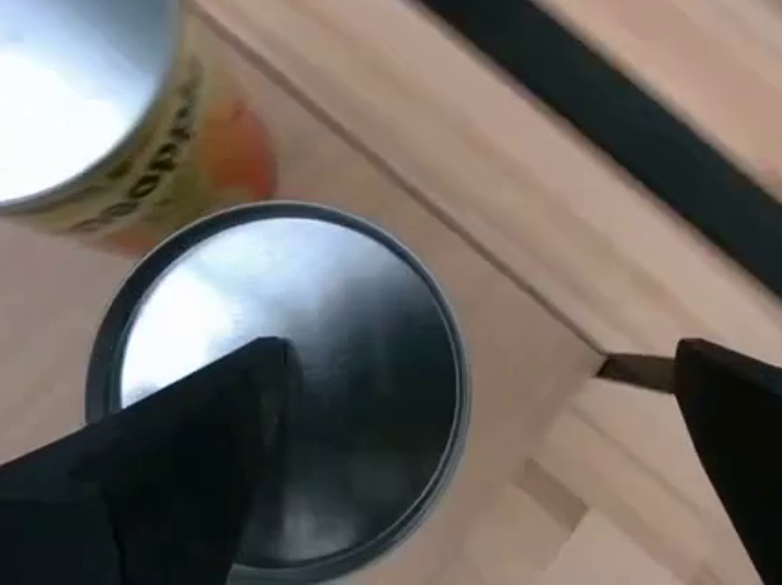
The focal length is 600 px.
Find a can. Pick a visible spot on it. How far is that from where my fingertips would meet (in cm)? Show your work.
Where the fingertips would meet: pixel (489, 359), depth ~ 10.9 cm
Can: pixel (291, 271), depth ~ 10.6 cm
Forward = object depth - fingertip depth = 10.6 - 10.9 = -0.3 cm
Right of the fingertips ~ -3.5 cm
Down from the fingertips ~ -1.6 cm
Distance = sqrt(forward**2 + right**2 + down**2) = sqrt((-0.3)**2 + (-3.5)**2 + (-1.6)**2) = 3.9 cm
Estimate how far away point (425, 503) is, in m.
0.10
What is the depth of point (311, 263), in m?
0.11
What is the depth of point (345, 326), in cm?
10.5
